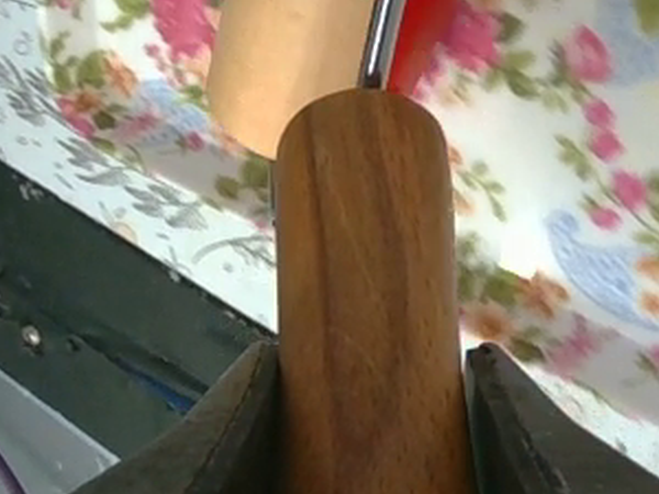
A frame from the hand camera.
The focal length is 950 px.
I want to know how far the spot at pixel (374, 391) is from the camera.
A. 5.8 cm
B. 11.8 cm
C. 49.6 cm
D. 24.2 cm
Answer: B. 11.8 cm
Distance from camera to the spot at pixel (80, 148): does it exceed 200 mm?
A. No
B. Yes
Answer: B. Yes
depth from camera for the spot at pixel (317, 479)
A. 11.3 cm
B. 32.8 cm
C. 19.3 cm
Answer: A. 11.3 cm
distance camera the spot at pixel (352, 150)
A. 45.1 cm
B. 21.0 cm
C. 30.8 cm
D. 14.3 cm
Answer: D. 14.3 cm
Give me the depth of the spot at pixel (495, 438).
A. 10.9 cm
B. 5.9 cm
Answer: A. 10.9 cm
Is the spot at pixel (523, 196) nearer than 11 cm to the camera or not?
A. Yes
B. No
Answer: B. No
